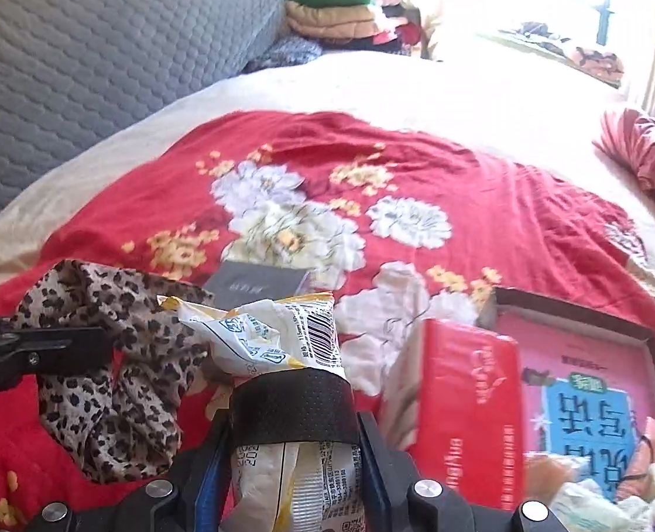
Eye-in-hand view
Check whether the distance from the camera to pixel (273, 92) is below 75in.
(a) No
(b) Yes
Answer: (b)
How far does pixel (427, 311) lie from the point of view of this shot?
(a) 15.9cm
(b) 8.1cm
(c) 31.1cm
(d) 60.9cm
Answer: (c)
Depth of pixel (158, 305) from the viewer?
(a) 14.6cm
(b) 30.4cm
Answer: (a)
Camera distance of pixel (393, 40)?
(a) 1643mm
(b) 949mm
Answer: (a)
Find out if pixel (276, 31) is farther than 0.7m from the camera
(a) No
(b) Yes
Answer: (b)
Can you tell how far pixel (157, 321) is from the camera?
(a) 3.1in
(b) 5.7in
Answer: (b)
